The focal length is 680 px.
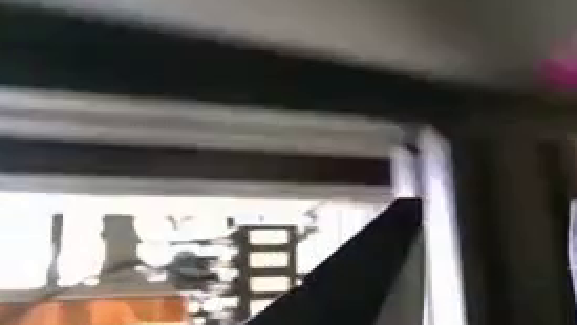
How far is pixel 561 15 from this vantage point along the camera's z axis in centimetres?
10.8

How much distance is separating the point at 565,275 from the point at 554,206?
0.015 m

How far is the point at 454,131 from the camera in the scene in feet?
0.450

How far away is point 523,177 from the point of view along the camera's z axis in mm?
139

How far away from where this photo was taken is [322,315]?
0.070 metres

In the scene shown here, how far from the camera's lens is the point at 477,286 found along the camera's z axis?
13.3 centimetres

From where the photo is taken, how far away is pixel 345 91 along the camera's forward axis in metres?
0.129

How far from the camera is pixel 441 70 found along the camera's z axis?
128 millimetres

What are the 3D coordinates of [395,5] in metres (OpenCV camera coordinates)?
(0.017, -0.025, 0.107)

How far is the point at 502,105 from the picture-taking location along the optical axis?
0.460ft

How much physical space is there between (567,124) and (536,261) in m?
0.032

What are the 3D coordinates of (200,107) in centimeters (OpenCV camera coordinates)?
(-1.5, -1.0, 12.5)

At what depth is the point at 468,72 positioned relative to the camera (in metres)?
0.129

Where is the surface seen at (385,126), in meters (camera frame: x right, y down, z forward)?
(0.019, -0.007, 0.134)
